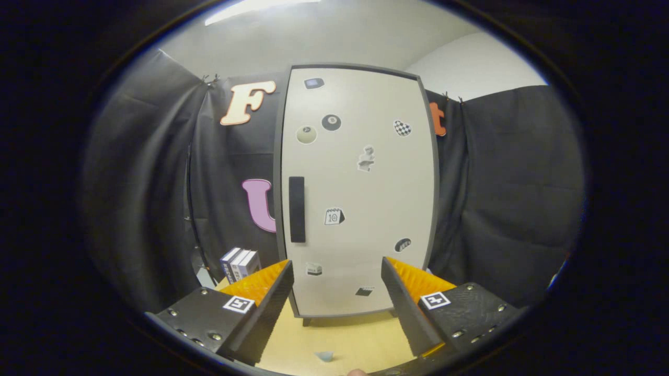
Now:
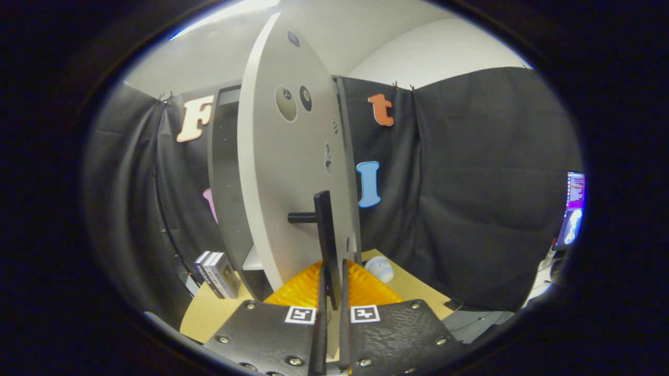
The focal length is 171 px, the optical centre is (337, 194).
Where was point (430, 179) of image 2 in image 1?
[474, 194]
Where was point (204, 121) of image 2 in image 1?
[253, 106]
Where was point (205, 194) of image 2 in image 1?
[244, 184]
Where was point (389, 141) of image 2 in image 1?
[440, 151]
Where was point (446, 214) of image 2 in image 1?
[485, 229]
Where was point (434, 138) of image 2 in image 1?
[480, 152]
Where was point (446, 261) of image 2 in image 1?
[477, 277]
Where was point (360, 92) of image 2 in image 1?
hidden
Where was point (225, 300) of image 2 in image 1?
hidden
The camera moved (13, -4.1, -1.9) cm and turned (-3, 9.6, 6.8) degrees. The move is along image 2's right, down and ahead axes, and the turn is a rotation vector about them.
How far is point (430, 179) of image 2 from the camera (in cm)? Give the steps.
Same point in image 1: (474, 194)
Lens distortion: too large to triangulate
Estimated depth ≈ 109.9 cm
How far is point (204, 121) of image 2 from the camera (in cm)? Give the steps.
Same point in image 1: (253, 106)
Lens distortion: too large to triangulate
Estimated depth ≈ 61.0 cm
